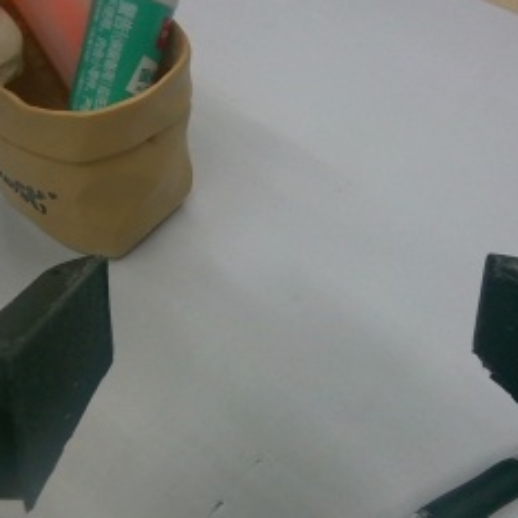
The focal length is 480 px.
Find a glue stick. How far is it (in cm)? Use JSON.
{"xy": [131, 16], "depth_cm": 14.5}
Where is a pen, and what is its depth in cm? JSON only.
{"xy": [496, 479], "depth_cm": 15.5}
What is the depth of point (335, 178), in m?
0.237
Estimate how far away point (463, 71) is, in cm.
29.9
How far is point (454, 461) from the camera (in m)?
0.166
